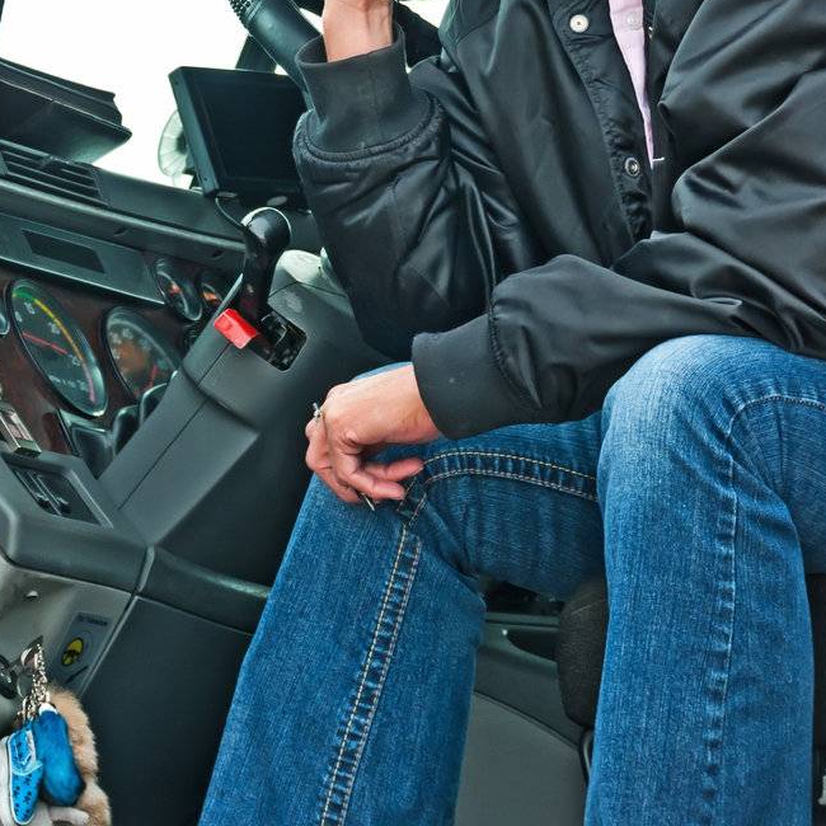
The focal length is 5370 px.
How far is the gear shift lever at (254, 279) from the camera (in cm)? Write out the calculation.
Endpoints: (279, 209), (238, 350)
Actual span ≈ 9.6 cm
Span in pixels = √((279 − 238)² + (350 − 209)²) = 147 px
Distance from the camera = focal length × actual span / span in pixels = 5370 × 9.6 / 147 = 350.7 cm
